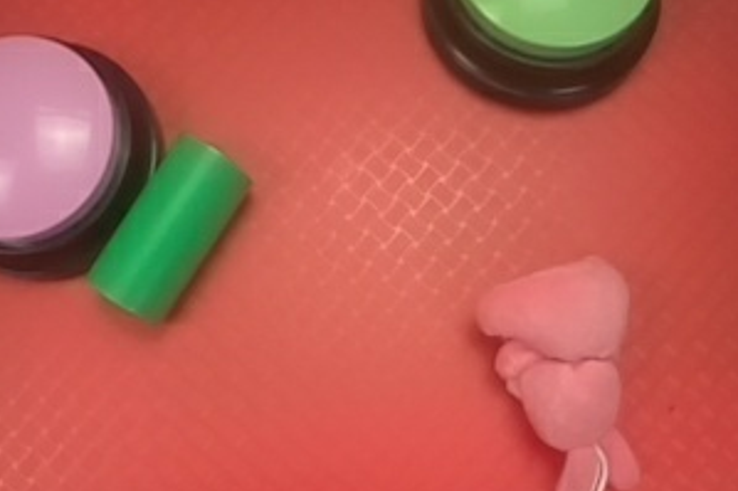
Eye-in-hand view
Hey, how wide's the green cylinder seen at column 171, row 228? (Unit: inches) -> around 1.1 inches
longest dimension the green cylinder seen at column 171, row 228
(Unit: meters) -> around 0.062 meters
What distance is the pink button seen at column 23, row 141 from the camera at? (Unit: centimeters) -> around 26.2 centimeters
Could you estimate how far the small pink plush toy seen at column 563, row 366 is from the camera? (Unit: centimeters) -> around 26.6 centimeters
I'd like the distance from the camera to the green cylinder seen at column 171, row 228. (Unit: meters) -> around 0.269 meters
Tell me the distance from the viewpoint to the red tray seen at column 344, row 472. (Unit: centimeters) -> around 29.0 centimeters
